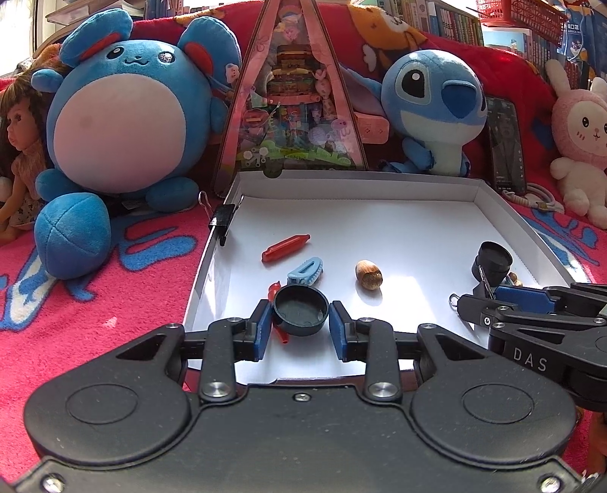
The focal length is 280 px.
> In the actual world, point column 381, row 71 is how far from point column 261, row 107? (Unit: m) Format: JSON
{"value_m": 0.190}
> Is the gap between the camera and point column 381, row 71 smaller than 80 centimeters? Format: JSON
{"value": true}
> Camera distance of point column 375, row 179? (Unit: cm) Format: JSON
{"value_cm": 30.1}
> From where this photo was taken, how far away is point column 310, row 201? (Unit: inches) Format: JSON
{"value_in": 11.8}
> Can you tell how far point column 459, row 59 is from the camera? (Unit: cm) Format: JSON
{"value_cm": 24.8}
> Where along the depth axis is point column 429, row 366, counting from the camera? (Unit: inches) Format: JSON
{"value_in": 2.8}
